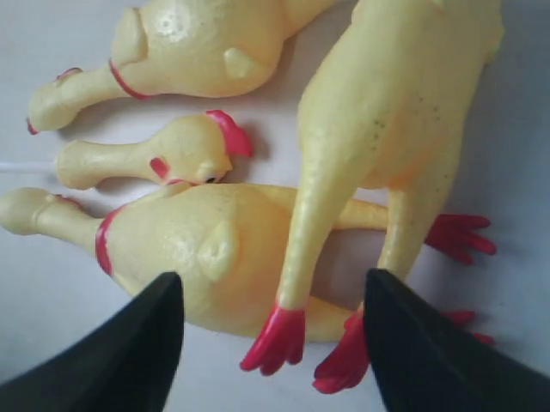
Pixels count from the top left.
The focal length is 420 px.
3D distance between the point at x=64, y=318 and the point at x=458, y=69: 13 inches.
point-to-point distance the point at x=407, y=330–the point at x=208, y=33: 8 inches.
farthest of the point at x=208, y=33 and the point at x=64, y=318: The point at x=64, y=318.
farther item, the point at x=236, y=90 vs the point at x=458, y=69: The point at x=236, y=90.
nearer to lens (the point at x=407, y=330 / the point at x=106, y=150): The point at x=407, y=330.
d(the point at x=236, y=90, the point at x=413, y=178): 5 inches.
